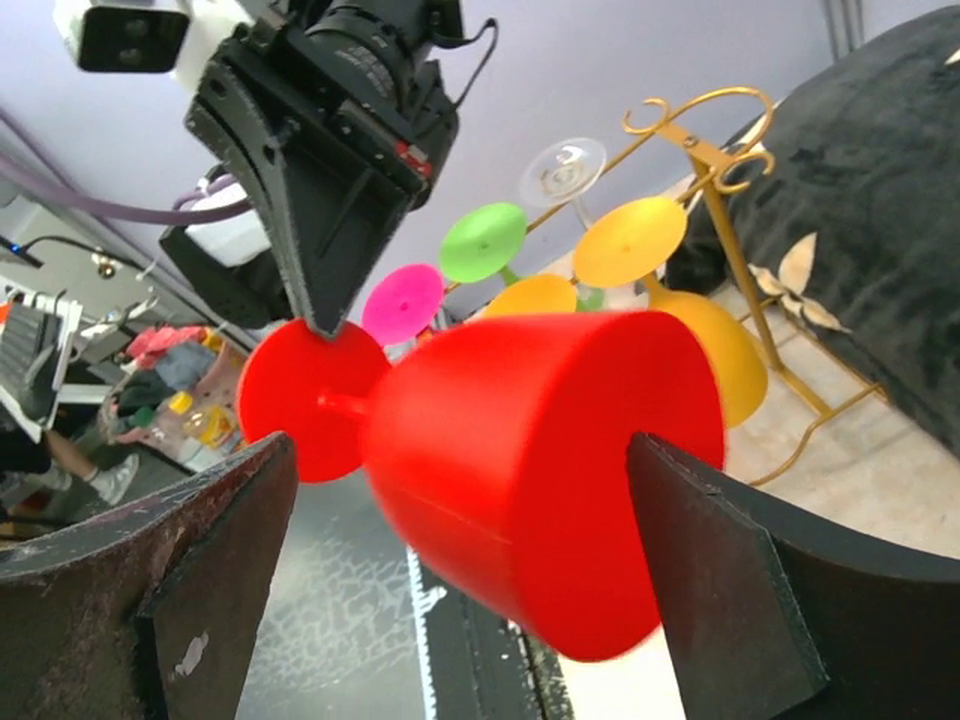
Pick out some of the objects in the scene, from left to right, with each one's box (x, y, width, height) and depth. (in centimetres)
1. red cloth: [126, 326, 80, 43]; 100.1 cm
2. plastic bottle: [132, 404, 70, 62]; 93.2 cm
3. plastic bottle: [168, 392, 75, 62]; 91.8 cm
4. gold metal glass rack: [603, 87, 283, 399]; 36.9 cm
5. black cushion: [666, 6, 294, 450]; 47.6 cm

